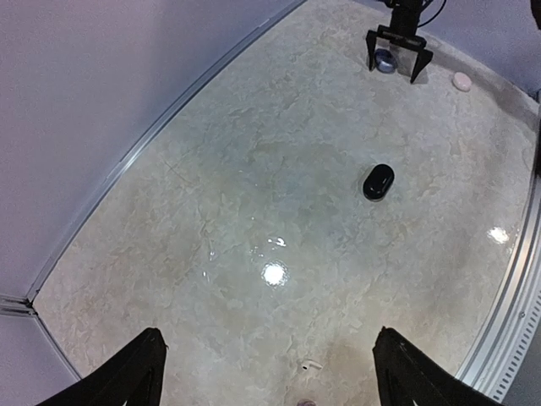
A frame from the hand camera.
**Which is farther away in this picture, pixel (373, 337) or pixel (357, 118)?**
pixel (357, 118)

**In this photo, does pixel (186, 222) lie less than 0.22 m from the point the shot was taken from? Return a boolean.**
False

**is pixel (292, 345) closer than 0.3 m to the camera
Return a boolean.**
False

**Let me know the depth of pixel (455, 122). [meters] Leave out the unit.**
0.494

